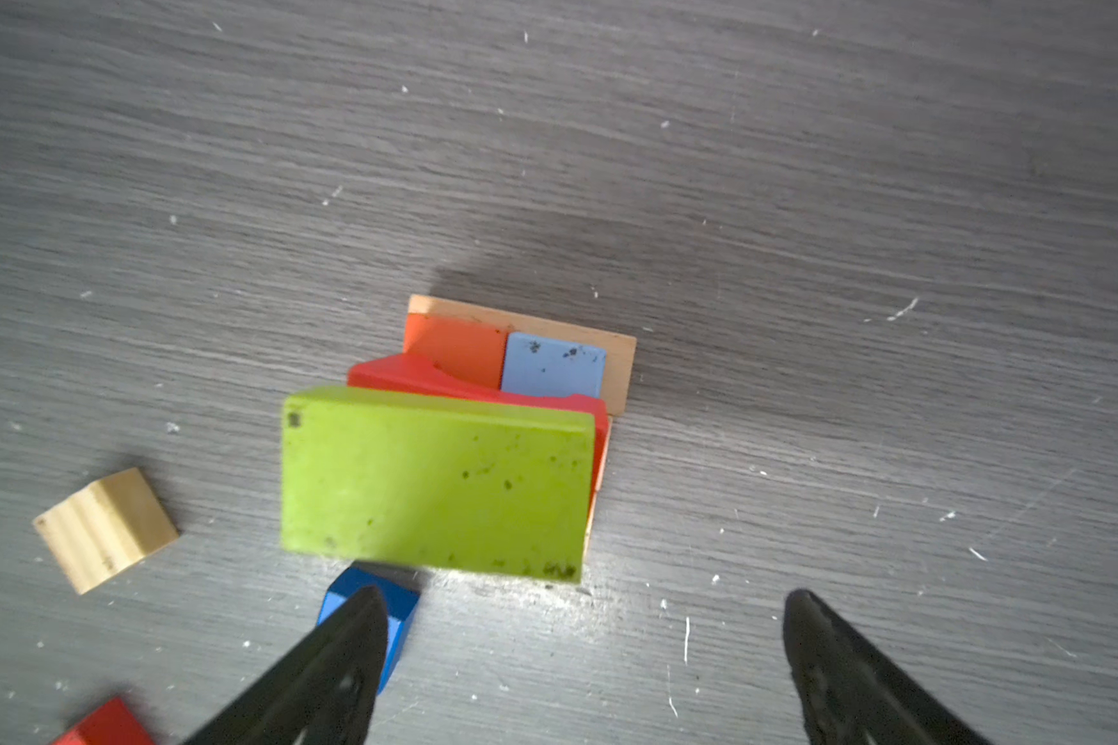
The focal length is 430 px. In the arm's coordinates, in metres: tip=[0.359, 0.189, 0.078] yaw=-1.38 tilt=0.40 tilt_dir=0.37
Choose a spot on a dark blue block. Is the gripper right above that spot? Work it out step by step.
Dark blue block: at (400, 599)
Spot straight below the gripper: (599, 496)
Error right in the image ≈ -0.073 m
Error up in the image ≈ -0.037 m
Image right, in the arm's axes = (cos(yaw), sin(yaw)) = (cos(-1.38), sin(-1.38)) = (0.190, -0.982)
Image up, in the arm's axes = (-sin(yaw), cos(yaw)) = (0.982, 0.190)
Move = error right · image right + error up · image up = -0.073 · (0.190, -0.982) + (-0.037) · (0.982, 0.190) = (-0.050, 0.065) m
Target = tip + move = (0.359, 0.189) + (-0.050, 0.065) = (0.309, 0.254) m
Length of the move = √((-0.050)² + 0.065²) = 0.082 m
Lined up (within 0.02 m)? 0.082 ≥ 0.02, so no
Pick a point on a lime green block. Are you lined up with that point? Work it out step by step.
Lime green block: at (417, 479)
Spot straight below the gripper: (599, 496)
Error right in the image ≈ -0.031 m
Error up in the image ≈ 0.030 m
Image right, in the arm's axes = (cos(yaw), sin(yaw)) = (cos(-1.38), sin(-1.38)) = (0.190, -0.982)
Image up, in the arm's axes = (-sin(yaw), cos(yaw)) = (0.982, 0.190)
Move = error right · image right + error up · image up = -0.031 · (0.190, -0.982) + 0.030 · (0.982, 0.190) = (0.024, 0.036) m
Target = tip + move = (0.359, 0.189) + (0.024, 0.036) = (0.383, 0.225) m
Length of the move = √(0.024² + 0.036²) = 0.043 m
Lined up (within 0.02 m)? 0.043 ≥ 0.02, so no
